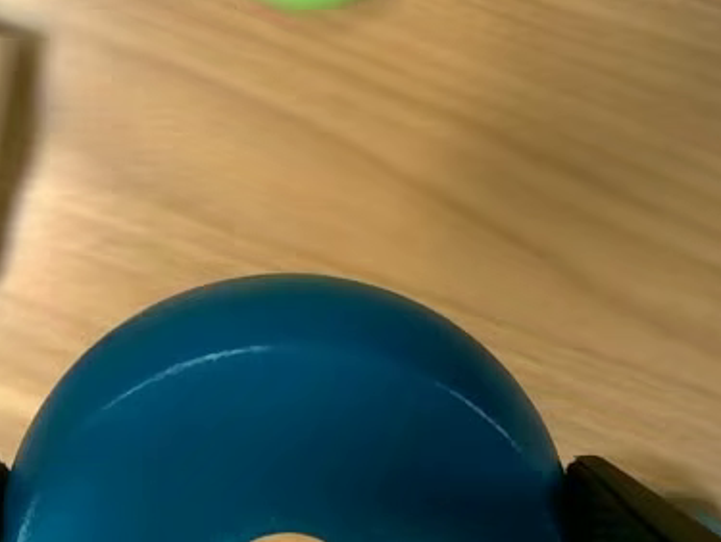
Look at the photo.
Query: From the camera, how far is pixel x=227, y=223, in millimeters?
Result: 228 millimeters.
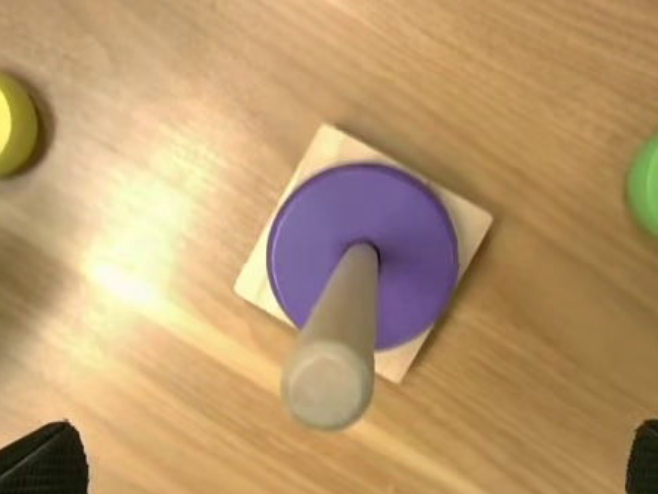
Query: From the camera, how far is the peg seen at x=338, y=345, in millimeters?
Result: 86 millimeters.
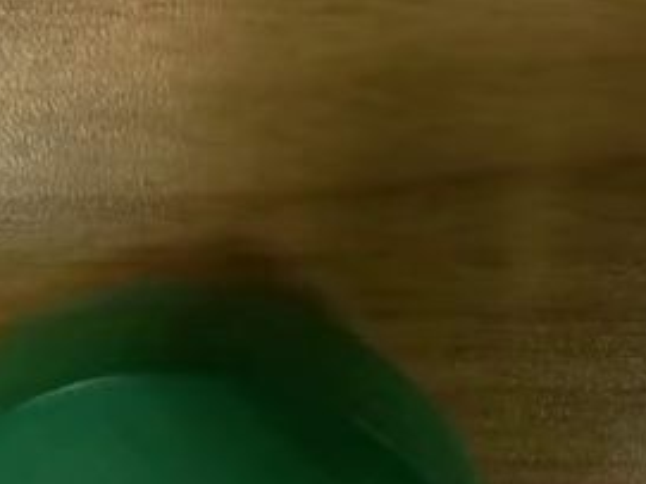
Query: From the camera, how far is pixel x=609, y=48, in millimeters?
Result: 88 millimeters.
